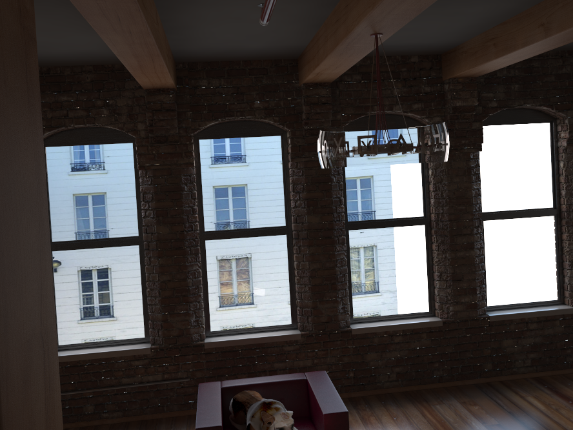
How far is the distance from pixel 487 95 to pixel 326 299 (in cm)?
264

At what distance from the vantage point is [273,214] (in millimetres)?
5827

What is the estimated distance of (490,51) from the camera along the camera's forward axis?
15.4 feet

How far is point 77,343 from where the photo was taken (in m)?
5.65

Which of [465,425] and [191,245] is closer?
[465,425]

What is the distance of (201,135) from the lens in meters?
5.64

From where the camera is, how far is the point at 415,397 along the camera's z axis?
574 cm

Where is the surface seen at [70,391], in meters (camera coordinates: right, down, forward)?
(-2.05, 1.67, 5.51)

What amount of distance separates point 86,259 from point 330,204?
2.45m

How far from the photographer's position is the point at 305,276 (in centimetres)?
574

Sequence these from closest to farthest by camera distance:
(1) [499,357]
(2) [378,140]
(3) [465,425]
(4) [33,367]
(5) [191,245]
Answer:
1. (4) [33,367]
2. (2) [378,140]
3. (3) [465,425]
4. (5) [191,245]
5. (1) [499,357]

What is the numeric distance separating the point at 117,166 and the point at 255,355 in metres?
2.29

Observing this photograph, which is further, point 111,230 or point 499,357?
point 499,357

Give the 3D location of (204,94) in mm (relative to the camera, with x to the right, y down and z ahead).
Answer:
(-781, -1151, 5418)

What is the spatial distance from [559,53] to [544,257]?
2.17m

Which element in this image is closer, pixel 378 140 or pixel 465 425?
pixel 378 140

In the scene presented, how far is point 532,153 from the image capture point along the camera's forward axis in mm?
6131

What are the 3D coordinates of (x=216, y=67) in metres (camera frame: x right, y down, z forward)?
(-0.67, -1.41, 5.41)

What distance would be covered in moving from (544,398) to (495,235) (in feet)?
5.40

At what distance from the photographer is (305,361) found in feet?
18.9

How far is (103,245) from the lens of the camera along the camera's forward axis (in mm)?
5599

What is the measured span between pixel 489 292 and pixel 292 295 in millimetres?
2126

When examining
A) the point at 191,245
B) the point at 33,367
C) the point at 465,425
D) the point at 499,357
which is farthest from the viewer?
the point at 499,357
